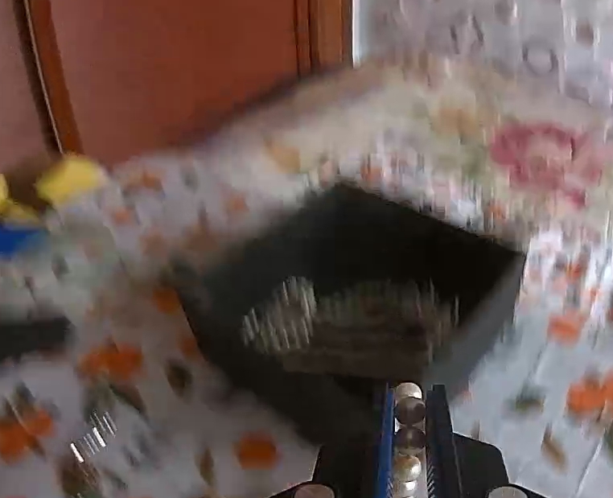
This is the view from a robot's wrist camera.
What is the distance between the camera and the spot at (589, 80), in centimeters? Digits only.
163.5

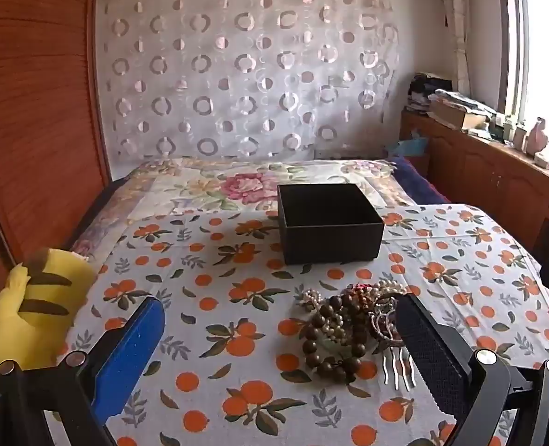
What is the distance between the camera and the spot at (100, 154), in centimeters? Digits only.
112.2

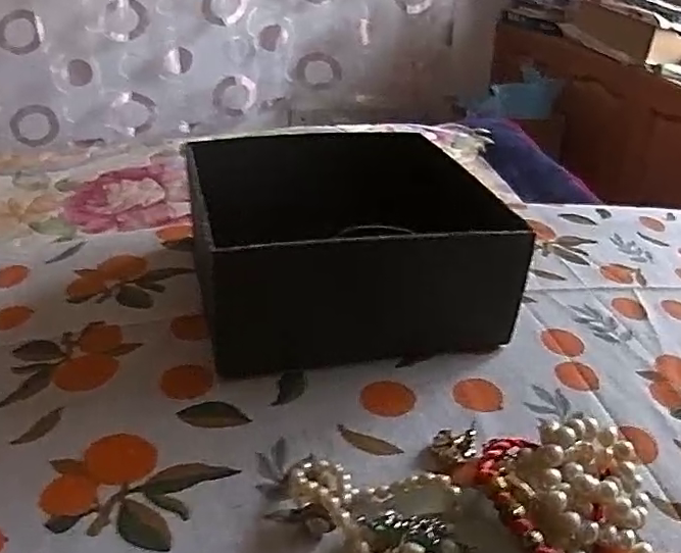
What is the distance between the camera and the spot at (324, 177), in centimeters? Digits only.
33.5

